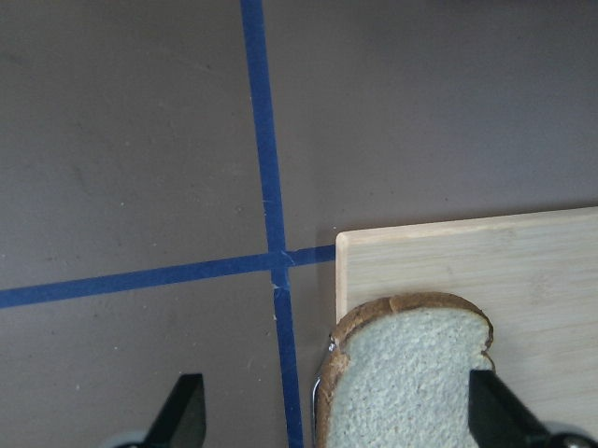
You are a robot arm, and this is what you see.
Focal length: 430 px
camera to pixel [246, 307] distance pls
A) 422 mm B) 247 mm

B) 247 mm

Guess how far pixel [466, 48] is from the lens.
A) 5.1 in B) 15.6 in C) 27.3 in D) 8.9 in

D) 8.9 in

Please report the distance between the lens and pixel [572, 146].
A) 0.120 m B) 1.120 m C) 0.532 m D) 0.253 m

D) 0.253 m

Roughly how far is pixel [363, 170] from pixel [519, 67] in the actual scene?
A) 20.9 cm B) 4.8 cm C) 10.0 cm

C) 10.0 cm

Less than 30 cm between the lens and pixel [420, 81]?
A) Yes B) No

A) Yes

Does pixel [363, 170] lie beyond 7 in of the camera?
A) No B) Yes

B) Yes

